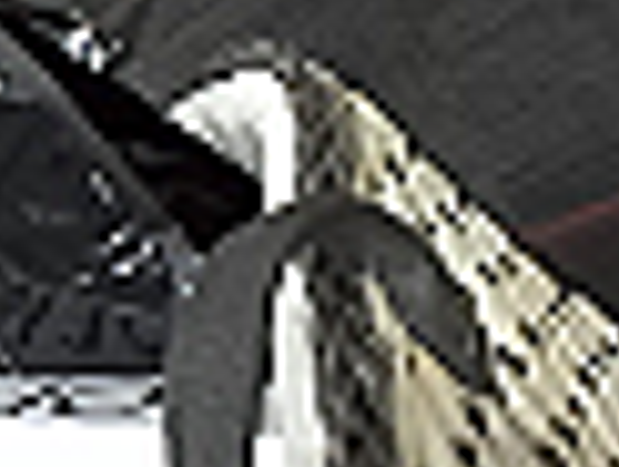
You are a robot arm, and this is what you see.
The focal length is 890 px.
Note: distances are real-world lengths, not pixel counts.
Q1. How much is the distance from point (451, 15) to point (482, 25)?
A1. Just about 4.1 cm.

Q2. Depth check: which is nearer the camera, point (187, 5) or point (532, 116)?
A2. Point (532, 116).

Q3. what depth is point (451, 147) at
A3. That's 103.7 cm.

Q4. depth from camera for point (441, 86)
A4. Roughly 105.3 cm.

